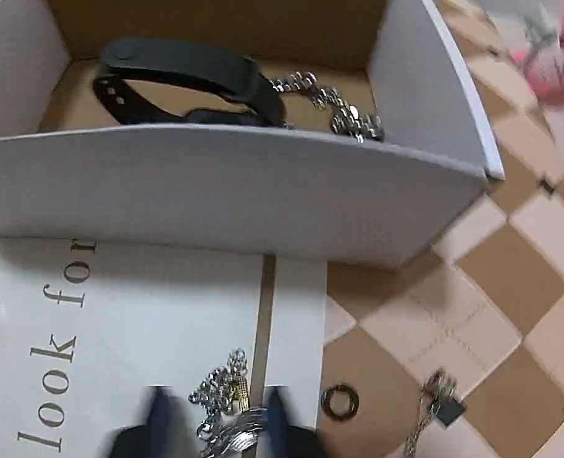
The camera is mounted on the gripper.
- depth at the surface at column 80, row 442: 10.6 cm
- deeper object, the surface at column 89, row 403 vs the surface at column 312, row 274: the surface at column 312, row 274
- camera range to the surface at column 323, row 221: 11.9 cm
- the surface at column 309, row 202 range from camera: 10.9 cm
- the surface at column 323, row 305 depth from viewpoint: 14.0 cm
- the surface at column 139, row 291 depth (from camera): 13.4 cm
